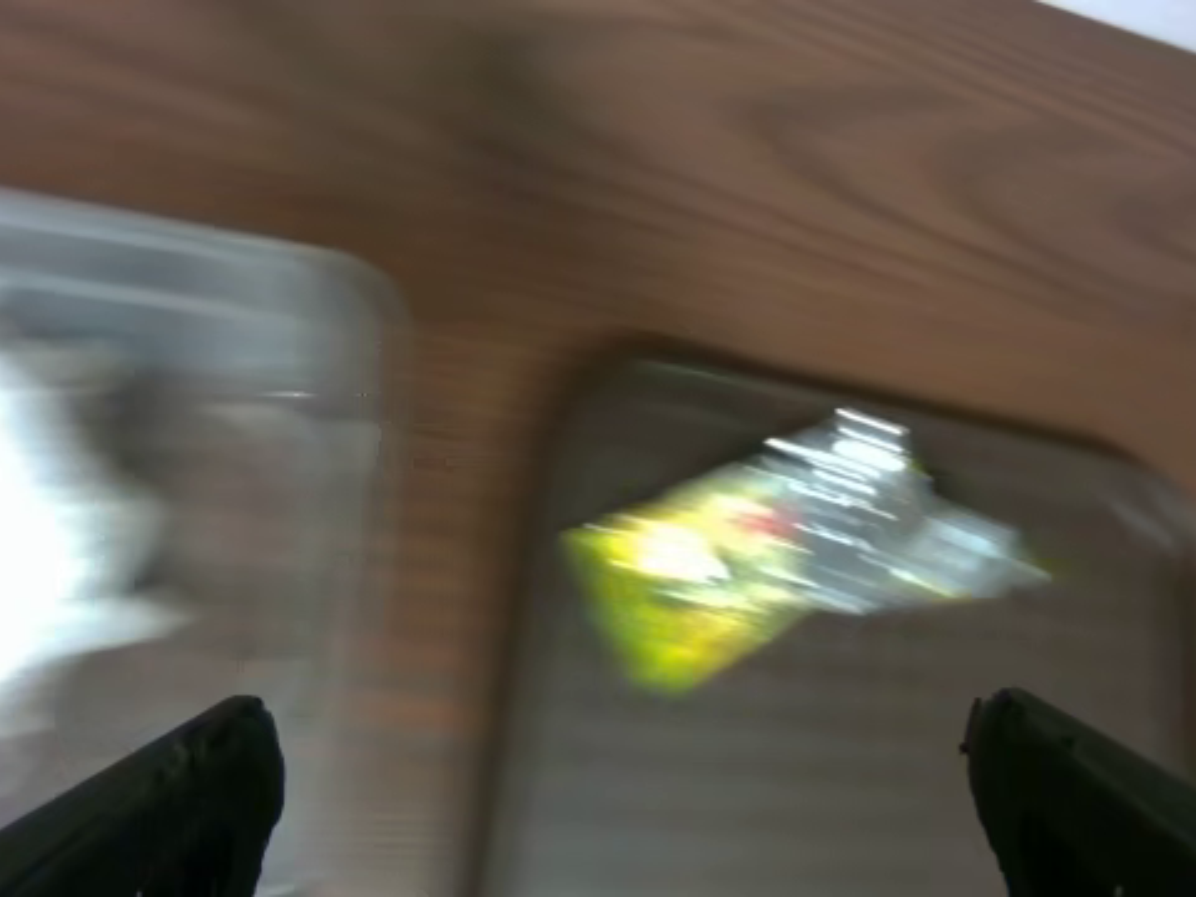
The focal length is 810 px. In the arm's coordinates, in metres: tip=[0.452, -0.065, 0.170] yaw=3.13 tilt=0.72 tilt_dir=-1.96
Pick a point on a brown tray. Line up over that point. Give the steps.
Brown tray: at (766, 786)
Going straight down, the gripper lands at: (442, 658)
Gap right in the picture ~ 0.114 m
Gap up in the picture ~ -0.045 m
Picture right, in the arm's axes = (cos(yaw), sin(yaw)) = (cos(3.13), sin(3.13)) = (-1.000, 0.012)
Picture up, in the arm's axes = (-sin(yaw), cos(yaw)) = (-0.012, -1.000)
Move = gap right * picture right + gap up * picture up = 0.114 * (-1.000, 0.012) + (-0.045) * (-0.012, -1.000) = (-0.113, 0.046) m
New position = tip + move = (0.452, -0.065) + (-0.113, 0.046) = (0.339, -0.019) m
Distance to move = sqrt((-0.113)**2 + 0.046**2) = 0.122 m
Lined up to begin with (within 0.02 m)? 0.122 >= 0.02, so no
